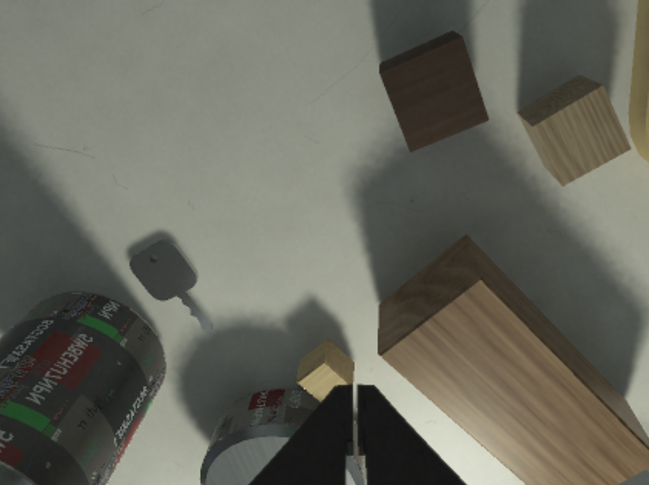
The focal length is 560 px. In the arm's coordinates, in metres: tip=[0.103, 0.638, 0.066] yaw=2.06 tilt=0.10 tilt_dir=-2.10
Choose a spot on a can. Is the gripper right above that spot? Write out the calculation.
Can: pixel (17, 436)
Where the gripper would land: (367, 204)
Offset right in the image ≈ -0.118 m
Offset up in the image ≈ -0.050 m
Image right, in the arm's axes = (cos(yaw), sin(yaw)) = (cos(2.06), sin(2.06)) = (-0.470, 0.883)
Image up, in the arm's axes = (-sin(yaw), cos(yaw)) = (-0.883, -0.470)
Move = offset right * image right + offset up * image up = -0.118 * (-0.470, 0.883) + (-0.050) * (-0.883, -0.470) = (0.100, -0.081) m
Goal = tip + move = (0.103, 0.638) + (0.100, -0.081) = (0.203, 0.557) m
Length of the move = sqrt(0.100^2 + (-0.081)^2) = 0.129 m
Lined up (within 0.02 m)? 0.129 >= 0.02, so no
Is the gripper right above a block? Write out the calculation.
Block: pixel (433, 91)
Where the gripper would land: (367, 204)
Offset right in the image ≈ 0.024 m
Offset up in the image ≈ 0.052 m
Image right, in the arm's axes = (cos(yaw), sin(yaw)) = (cos(2.06), sin(2.06)) = (-0.470, 0.883)
Image up, in the arm's axes = (-sin(yaw), cos(yaw)) = (-0.883, -0.470)
Move = offset right * image right + offset up * image up = 0.024 * (-0.470, 0.883) + 0.052 * (-0.883, -0.470) = (-0.057, -0.003) m
Goal = tip + move = (0.103, 0.638) + (-0.057, -0.003) = (0.046, 0.635) m
Length of the move = sqrt((-0.057)^2 + (-0.003)^2) = 0.057 m
Lined up (within 0.02 m)? 0.057 >= 0.02, so no
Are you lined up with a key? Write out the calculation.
Key: pixel (168, 276)
Where the gripper would land: (367, 204)
Offset right in the image ≈ -0.094 m
Offset up in the image ≈ -0.035 m
Image right, in the arm's axes = (cos(yaw), sin(yaw)) = (cos(2.06), sin(2.06)) = (-0.470, 0.883)
Image up, in the arm's axes = (-sin(yaw), cos(yaw)) = (-0.883, -0.470)
Move = offset right * image right + offset up * image up = -0.094 * (-0.470, 0.883) + (-0.035) * (-0.883, -0.470) = (0.075, -0.067) m
Goal = tip + move = (0.103, 0.638) + (0.075, -0.067) = (0.178, 0.571) m
Length of the move = sqrt(0.075^2 + (-0.067)^2) = 0.101 m
Lined up (within 0.02 m)? 0.101 >= 0.02, so no
